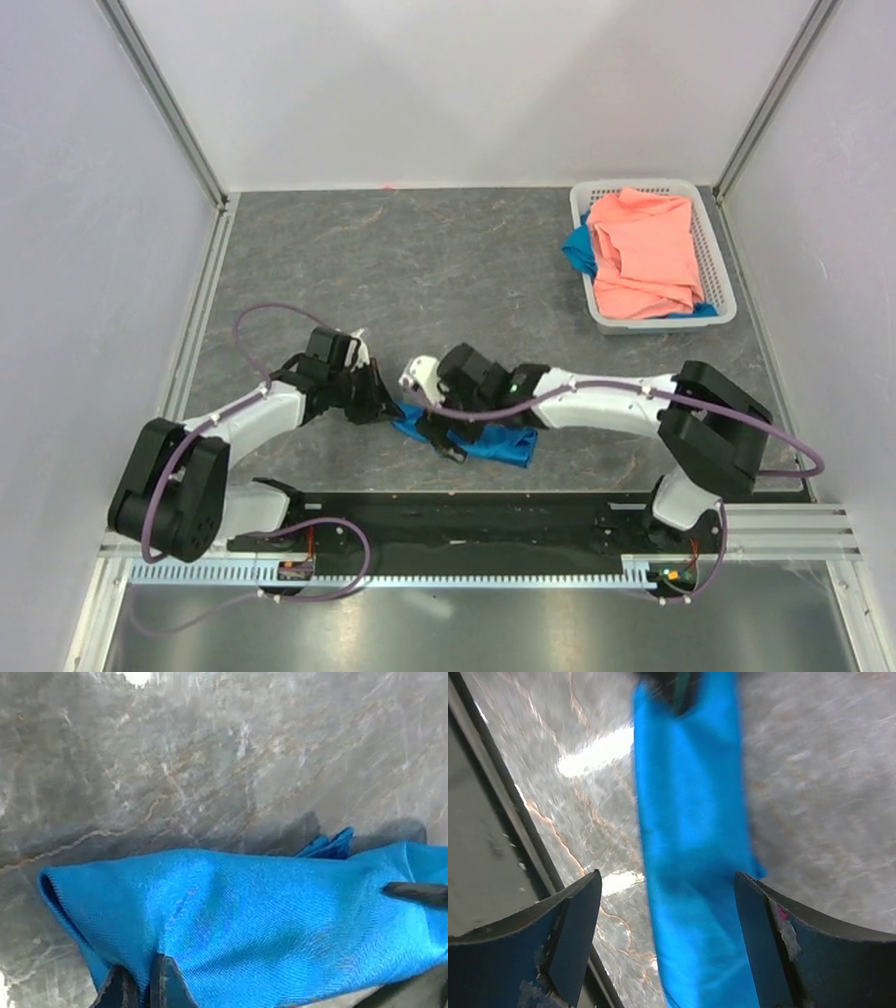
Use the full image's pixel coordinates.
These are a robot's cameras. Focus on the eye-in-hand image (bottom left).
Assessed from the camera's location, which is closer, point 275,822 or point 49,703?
point 49,703

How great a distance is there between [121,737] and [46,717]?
0.022 meters

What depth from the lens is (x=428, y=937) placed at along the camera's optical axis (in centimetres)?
25.8

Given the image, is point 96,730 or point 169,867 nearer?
point 96,730

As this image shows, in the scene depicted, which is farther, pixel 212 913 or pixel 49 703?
pixel 212 913

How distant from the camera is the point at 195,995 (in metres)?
0.169

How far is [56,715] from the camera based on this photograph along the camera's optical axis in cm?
12.2

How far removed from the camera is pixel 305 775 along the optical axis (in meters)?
0.200

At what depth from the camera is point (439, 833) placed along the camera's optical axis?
31.3 centimetres

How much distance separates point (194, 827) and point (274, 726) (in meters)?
0.041

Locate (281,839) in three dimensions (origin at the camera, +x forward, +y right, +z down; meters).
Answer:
(0.205, 0.021, 0.000)

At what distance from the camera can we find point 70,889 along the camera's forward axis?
5.24 inches

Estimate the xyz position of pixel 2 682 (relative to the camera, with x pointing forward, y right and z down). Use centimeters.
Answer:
(11.0, -4.6, -3.3)

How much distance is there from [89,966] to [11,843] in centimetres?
4.1

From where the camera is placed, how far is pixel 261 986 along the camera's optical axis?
0.185 m

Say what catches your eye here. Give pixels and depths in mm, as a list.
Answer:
- napkin (280,920): 184 mm

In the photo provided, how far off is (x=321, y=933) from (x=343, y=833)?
0.046 meters

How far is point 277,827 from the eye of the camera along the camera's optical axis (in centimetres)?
20.0
